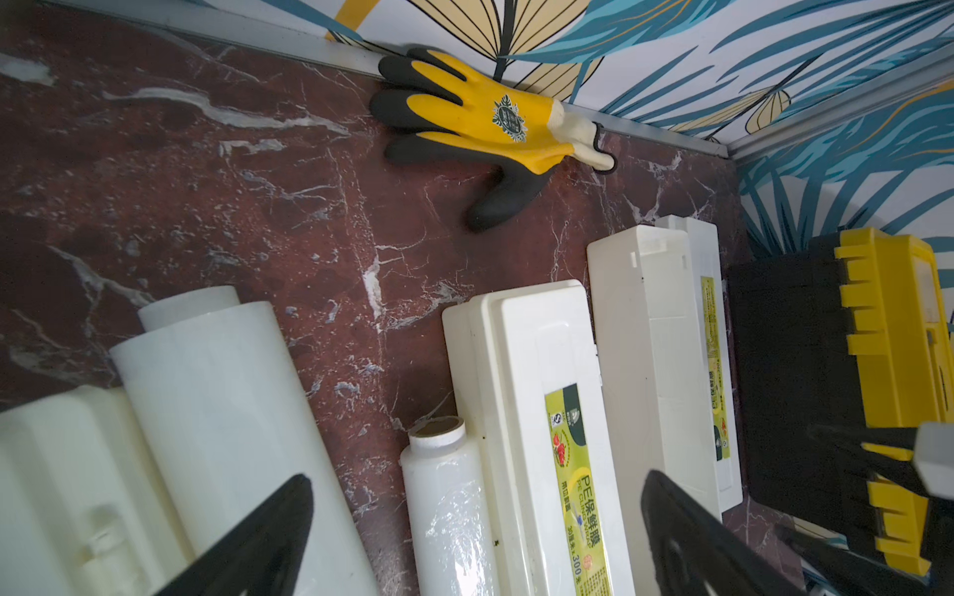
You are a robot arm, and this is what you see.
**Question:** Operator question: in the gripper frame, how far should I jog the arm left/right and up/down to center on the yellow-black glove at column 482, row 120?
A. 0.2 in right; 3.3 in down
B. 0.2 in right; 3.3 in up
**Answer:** B

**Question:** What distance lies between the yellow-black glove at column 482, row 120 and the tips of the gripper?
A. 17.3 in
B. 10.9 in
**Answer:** B

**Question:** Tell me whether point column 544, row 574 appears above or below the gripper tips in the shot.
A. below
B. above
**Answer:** A

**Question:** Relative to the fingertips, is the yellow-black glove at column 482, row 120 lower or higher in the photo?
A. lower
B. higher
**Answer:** B

